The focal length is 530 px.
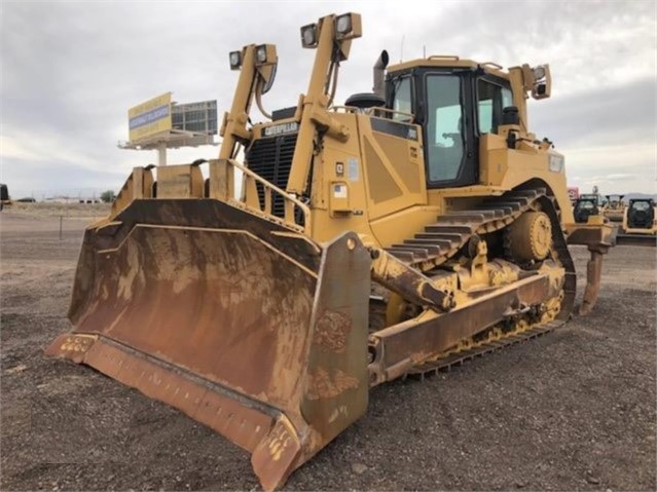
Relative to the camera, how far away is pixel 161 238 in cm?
448

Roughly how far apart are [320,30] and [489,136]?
2305mm

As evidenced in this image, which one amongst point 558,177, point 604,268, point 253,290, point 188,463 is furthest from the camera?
point 604,268

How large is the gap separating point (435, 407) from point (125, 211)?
305 cm

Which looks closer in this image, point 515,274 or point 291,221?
point 291,221

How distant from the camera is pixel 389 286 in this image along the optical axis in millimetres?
3896

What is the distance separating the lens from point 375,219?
5137 mm

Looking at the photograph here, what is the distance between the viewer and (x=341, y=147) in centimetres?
484

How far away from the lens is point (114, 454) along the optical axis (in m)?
3.32

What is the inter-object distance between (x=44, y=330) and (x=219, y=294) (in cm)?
335

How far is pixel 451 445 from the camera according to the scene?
351cm

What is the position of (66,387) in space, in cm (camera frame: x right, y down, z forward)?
(-215, 117, 436)

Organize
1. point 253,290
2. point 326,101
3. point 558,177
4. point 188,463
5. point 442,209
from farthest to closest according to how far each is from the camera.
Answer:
point 558,177, point 442,209, point 326,101, point 253,290, point 188,463

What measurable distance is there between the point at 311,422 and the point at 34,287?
838cm

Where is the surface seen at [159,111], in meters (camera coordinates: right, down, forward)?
(-18.44, -14.73, 58.03)

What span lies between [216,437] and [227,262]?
1.26m

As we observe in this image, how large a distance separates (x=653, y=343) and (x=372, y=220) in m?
3.67

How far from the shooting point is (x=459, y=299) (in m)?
4.88

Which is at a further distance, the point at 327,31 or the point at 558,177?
the point at 558,177

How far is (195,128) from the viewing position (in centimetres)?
5372

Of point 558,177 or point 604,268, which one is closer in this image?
point 558,177

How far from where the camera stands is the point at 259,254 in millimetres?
3779

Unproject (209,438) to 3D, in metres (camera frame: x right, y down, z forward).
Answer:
(-0.79, 1.27, 3.50)
